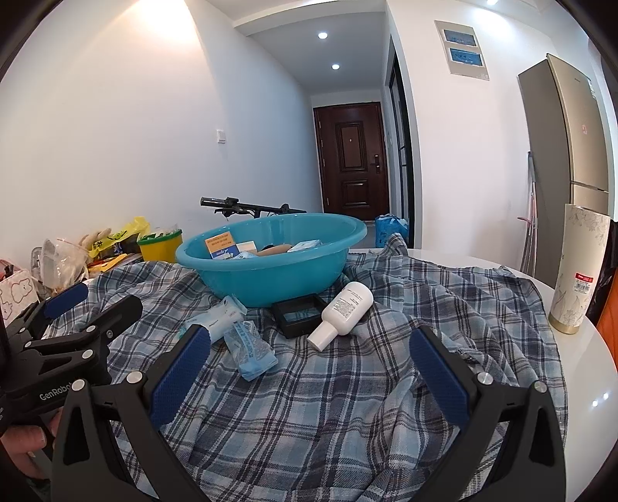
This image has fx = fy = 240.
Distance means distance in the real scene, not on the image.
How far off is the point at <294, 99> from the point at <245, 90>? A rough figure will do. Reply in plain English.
Estimated: 1.45 m.
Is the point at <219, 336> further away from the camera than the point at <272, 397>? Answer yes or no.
Yes
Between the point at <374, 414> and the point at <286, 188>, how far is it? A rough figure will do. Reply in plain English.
Best guess: 2.59 m.
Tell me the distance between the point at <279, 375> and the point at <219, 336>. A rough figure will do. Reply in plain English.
I get 0.09 m.
